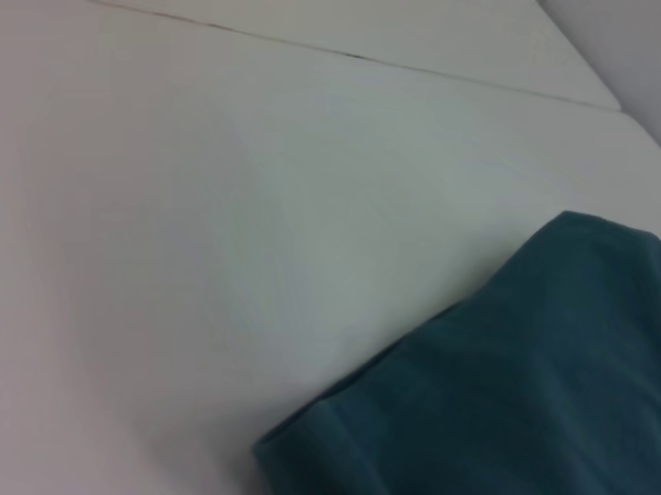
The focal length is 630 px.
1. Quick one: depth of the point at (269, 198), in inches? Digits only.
11
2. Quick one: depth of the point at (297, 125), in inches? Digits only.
13
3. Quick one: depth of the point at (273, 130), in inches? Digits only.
13
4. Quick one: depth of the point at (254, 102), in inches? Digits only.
13
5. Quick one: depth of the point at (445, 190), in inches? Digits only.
15
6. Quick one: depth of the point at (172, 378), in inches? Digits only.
8
